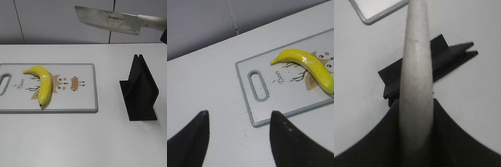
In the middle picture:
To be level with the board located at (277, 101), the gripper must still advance 27.6 cm.
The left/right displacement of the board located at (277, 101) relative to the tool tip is 9.8 cm right.
